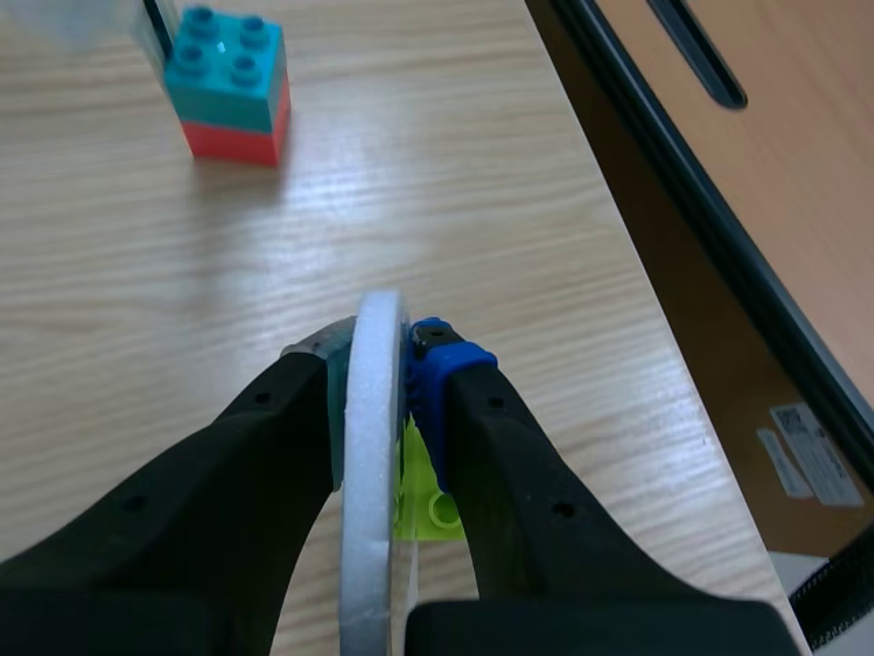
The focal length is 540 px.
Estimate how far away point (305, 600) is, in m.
0.163
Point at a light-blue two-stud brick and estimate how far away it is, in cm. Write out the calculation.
Pixel: (226, 67)
Edges: (169, 59), (283, 80)
Apparent span = √((283 - 169)² + (80 - 59)²) = 116 px
Physical span ≈ 3.6 cm
Depth = focal length × physical span / apparent span = 540 × 3.6 / 116 = 16.8 cm
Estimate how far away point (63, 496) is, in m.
0.158
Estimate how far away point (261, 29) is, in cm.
17.5
